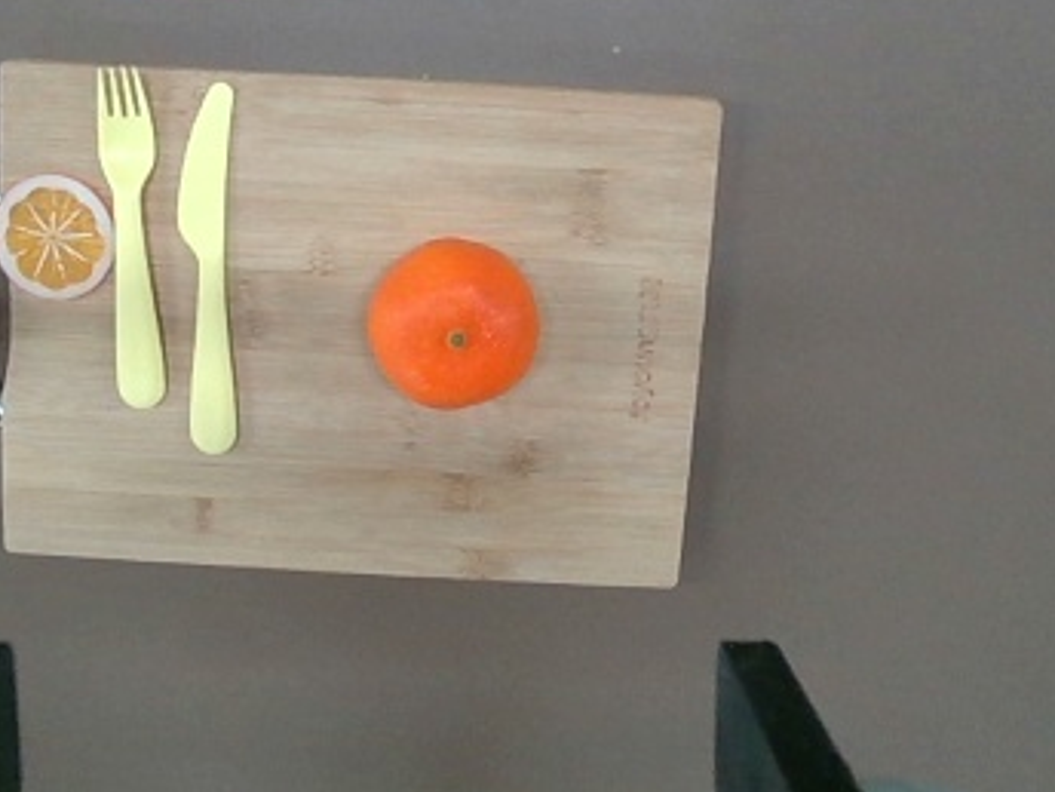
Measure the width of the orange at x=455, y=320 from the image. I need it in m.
0.073 m
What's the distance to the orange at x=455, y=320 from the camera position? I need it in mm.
495 mm
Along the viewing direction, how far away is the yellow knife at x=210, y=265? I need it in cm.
54.9 cm
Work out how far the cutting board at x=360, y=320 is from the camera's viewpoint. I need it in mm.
556 mm
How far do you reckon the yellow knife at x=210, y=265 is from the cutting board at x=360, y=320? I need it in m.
0.074 m
